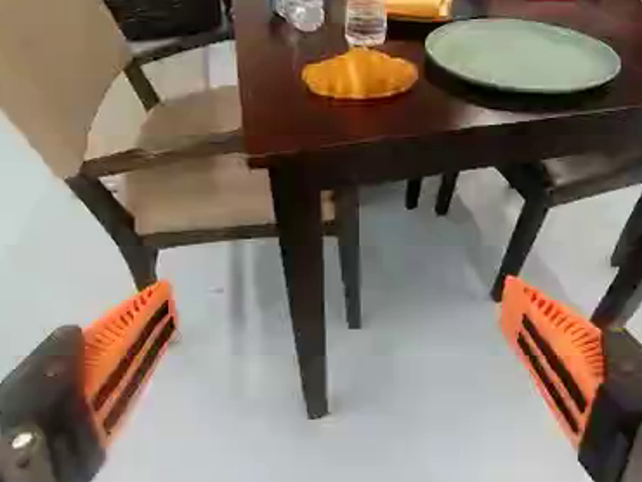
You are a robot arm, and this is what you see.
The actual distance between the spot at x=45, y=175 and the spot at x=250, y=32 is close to 52.0 in.
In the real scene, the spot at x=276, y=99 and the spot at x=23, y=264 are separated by 46.0 in, point to point.
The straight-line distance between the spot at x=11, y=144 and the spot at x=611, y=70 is 82.0 in.
